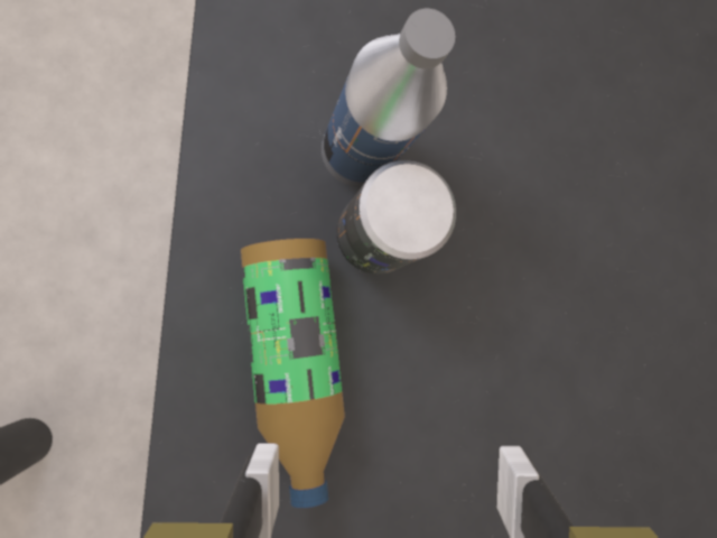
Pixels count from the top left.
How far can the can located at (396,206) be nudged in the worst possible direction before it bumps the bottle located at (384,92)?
~0.01 m
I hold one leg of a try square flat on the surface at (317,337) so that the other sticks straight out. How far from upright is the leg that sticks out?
~28 degrees
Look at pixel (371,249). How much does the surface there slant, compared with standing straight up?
~0 degrees
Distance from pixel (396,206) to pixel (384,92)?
~0.08 m
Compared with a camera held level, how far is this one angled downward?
~76 degrees
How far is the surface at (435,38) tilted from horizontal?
~0 degrees
